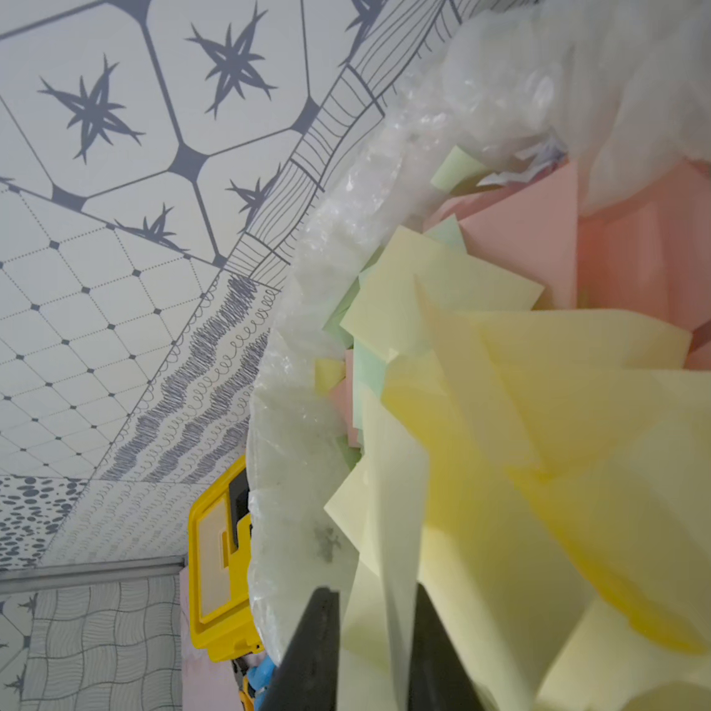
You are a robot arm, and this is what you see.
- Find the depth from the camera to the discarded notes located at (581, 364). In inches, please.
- 4.2 inches
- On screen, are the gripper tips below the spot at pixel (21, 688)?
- no
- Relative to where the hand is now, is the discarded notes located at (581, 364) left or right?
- right
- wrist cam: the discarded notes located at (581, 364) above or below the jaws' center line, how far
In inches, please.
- up: 1.6 inches
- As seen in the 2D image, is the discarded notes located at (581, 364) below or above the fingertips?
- above
